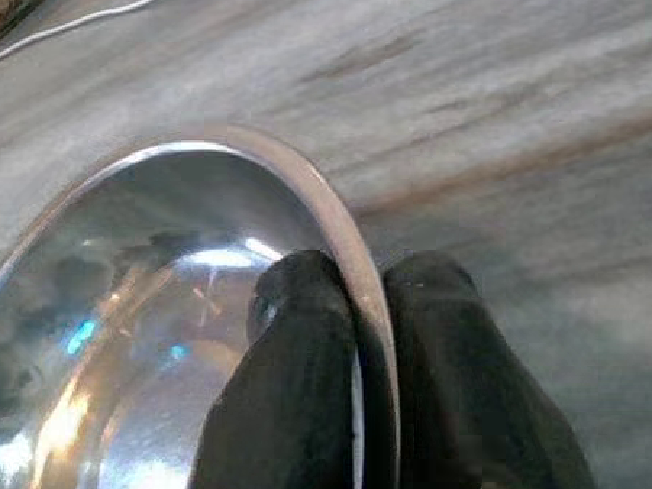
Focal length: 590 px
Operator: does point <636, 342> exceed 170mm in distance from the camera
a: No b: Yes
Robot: a
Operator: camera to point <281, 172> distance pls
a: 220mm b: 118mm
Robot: b
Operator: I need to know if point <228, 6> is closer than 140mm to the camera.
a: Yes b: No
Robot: b
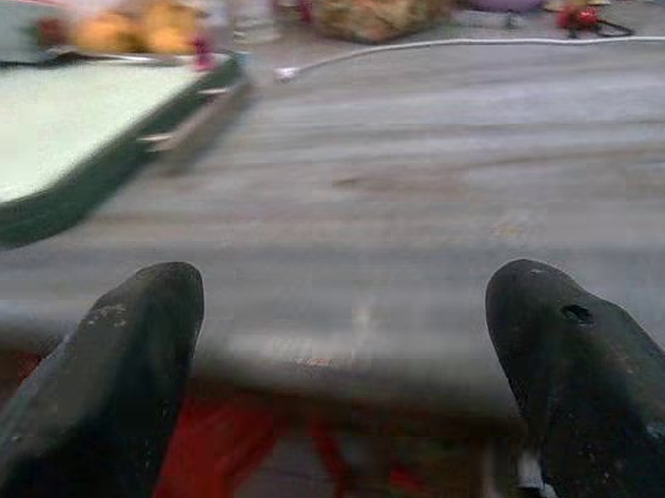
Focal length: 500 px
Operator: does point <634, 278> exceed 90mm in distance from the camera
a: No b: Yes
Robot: b
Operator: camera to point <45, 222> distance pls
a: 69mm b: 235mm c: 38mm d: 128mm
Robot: b
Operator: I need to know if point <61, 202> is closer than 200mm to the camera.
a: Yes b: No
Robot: b
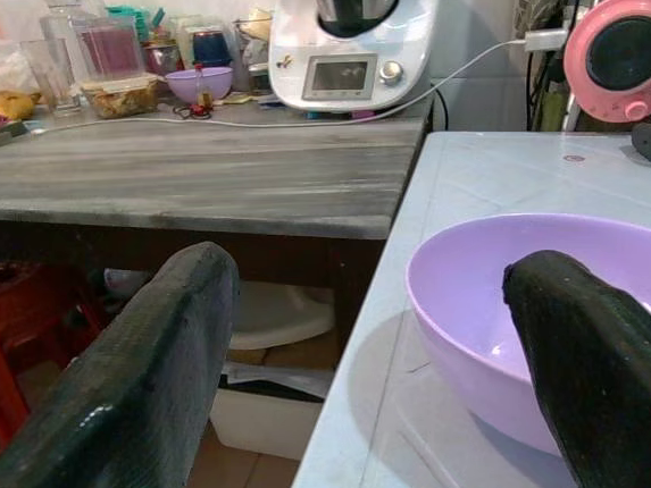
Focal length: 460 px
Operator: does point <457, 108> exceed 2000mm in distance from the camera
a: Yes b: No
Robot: b
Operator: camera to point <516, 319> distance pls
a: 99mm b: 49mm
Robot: a
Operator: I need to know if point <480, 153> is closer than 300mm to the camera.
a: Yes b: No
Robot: b
